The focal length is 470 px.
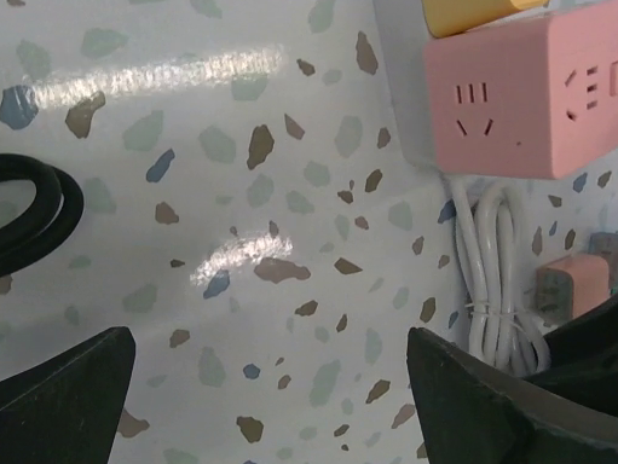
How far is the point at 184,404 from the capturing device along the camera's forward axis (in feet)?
0.695

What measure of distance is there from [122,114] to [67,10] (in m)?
0.039

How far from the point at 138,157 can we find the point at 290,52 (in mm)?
84

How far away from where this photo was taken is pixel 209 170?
8.06 inches

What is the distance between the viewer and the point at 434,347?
0.121 metres

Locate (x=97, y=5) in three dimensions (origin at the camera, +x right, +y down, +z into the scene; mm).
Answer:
(-78, -83, 175)

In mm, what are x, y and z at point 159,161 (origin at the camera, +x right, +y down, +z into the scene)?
(-62, -29, 193)

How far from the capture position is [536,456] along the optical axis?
71 mm

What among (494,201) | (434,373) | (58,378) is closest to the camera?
(58,378)

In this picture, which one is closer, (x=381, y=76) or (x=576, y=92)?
(x=576, y=92)

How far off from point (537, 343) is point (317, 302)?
0.466ft

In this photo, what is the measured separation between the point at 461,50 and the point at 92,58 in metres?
0.144

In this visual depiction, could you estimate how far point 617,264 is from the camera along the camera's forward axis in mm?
350

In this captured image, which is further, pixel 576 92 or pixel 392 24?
pixel 392 24

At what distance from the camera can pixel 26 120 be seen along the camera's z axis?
0.167 meters

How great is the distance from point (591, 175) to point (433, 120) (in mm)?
206

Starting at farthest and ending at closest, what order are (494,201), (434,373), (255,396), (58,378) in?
(494,201)
(255,396)
(434,373)
(58,378)

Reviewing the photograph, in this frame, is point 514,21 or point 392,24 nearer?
point 514,21

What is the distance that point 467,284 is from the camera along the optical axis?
0.974ft

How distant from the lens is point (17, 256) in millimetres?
148

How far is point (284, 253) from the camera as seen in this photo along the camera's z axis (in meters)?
0.230

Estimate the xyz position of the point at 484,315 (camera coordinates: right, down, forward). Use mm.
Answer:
(109, 52, 293)

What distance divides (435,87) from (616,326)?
160 mm
